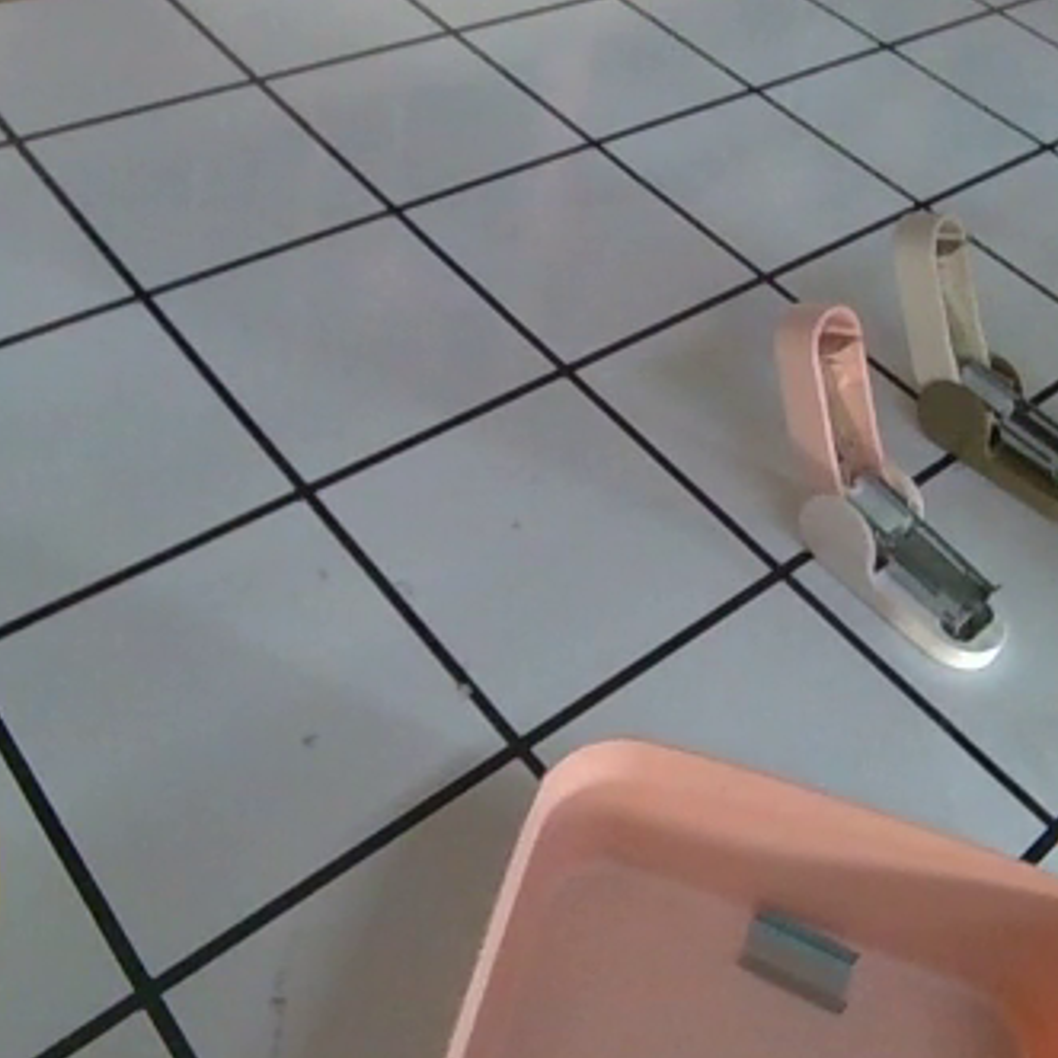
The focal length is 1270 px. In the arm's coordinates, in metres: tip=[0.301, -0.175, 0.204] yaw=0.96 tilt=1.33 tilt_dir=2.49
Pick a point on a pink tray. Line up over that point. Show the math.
Pink tray: at (660, 794)
Where the gripper would land: below the image
Gap right in the image ≈ 0.041 m
Gap up in the image ≈ 0.103 m
Image right, in the arm's axes = (cos(yaw), sin(yaw)) = (cos(0.96), sin(0.96)) = (0.574, 0.819)
Image up, in the arm's axes = (-sin(yaw), cos(yaw)) = (-0.819, 0.574)
Move = gap right × image right + gap up × image up = 0.041 × (0.574, 0.819) + 0.103 × (-0.819, 0.574) = (-0.061, 0.093) m
Target = tip + move = (0.301, -0.175) + (-0.061, 0.093) = (0.240, -0.082) m
Length of the move = √((-0.061)² + 0.093²) = 0.111 m
Lined up to begin with (within 0.02 m)? 0.111 ≥ 0.02, so no
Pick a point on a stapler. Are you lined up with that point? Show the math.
Stapler: at (890, 529)
Where the gripper would land: below the image
Gap right in the image ≈ 0.114 m
Gap up in the image ≈ 0.201 m
Image right, in the arm's axes = (cos(yaw), sin(yaw)) = (cos(0.96), sin(0.96)) = (0.574, 0.819)
Image up, in the arm's axes = (-sin(yaw), cos(yaw)) = (-0.819, 0.574)
Move = gap right × image right + gap up × image up = 0.114 × (0.574, 0.819) + 0.201 × (-0.819, 0.574) = (-0.099, 0.209) m
Target = tip + move = (0.301, -0.175) + (-0.099, 0.209) = (0.202, 0.034) m
Length of the move = √((-0.099)² + 0.209²) = 0.231 m
Lined up (within 0.02 m)? 0.231 ≥ 0.02, so no
